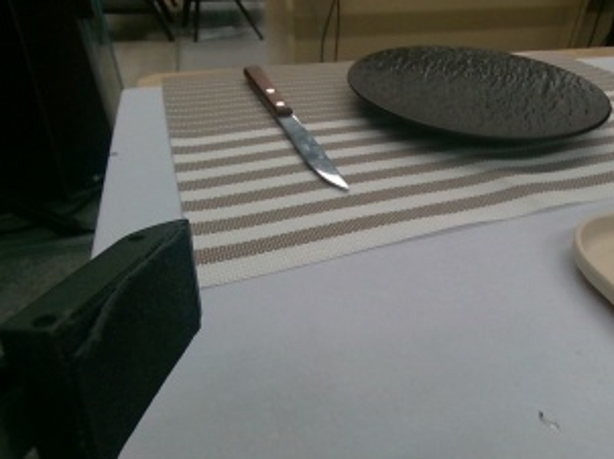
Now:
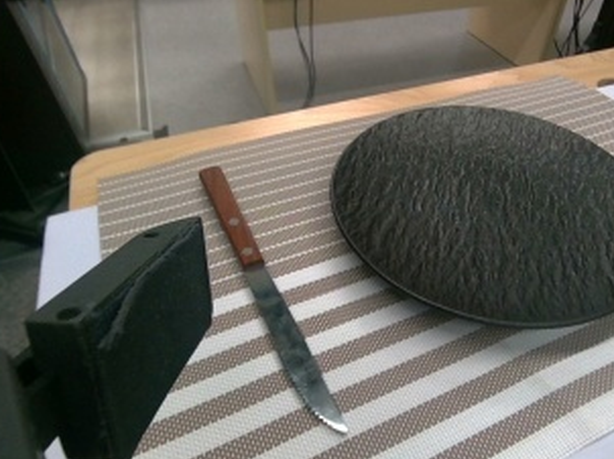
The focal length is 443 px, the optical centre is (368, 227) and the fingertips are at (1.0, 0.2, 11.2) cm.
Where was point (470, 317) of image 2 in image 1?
[457, 132]
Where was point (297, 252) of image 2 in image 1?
[320, 115]
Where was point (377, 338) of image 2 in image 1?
[379, 155]
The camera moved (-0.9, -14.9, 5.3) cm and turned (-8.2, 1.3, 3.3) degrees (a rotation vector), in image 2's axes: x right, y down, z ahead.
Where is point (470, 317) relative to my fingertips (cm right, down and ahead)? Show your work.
In image 1: (457, 132)
Lens distortion: small
With the camera's turn undone = (457, 132) rotated by (8.2, -1.3, -3.3) degrees = (442, 59)
Parallax in y = 59 - 317 = -258 px
Pixels from centre = 59 - 227 = -168 px
Depth = (focal length × move down - pixels from centre × move ahead) / parallax = (443 × (-14.9) - (-168) × 5.3) / (-258) = (-6600.7 - (-890.4)) / (-258) = -5710.3 / (-258) = 22.1 cm
Right of the camera = (x - centre x) × depth / focal length = (470 - 368) × 22.1 / 443 = 5.1 cm
Down from the camera = (y - centre y) × depth / focal length = (317 - 227) × 22.1 / 443 = 4.5 cm
From the fingertips = (right, down, depth) - fingertips = (5.1, 4.5, 22.1) - (1.0, 0.2, 11.2) = (4.1, 4.3, 10.9) cm
If I closed now, would that point be between the fingertips? no
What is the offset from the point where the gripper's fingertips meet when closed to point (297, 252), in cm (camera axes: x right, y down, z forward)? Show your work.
In image 1: (320, 115)
Lens distortion: small
With the camera's turn undone = (320, 115) rotated by (8.2, -1.3, -3.3) degrees = (299, 48)
Parallax in y = 48 - 252 = -204 px
Pixels from centre = 48 - 227 = -179 px
Depth = (focal length × move down - pixels from centre × move ahead) / parallax = (443 × (-14.9) - (-179) × 5.3) / (-204) = (-6600.7 - (-948.7)) / (-204) = -5652 / (-204) = 27.7 cm
Right of the camera = (x - centre x) × depth / focal length = (297 - 368) × 27.7 / 443 = -4.4 cm
Down from the camera = (y - centre y) × depth / focal length = (252 - 227) × 27.7 / 443 = 1.6 cm
From the fingertips = (right, down, depth) - fingertips = (-4.4, 1.6, 27.7) - (1.0, 0.2, 11.2) = (-5.4, 1.4, 16.5) cm
If I closed now, would that point be between the fingertips? no
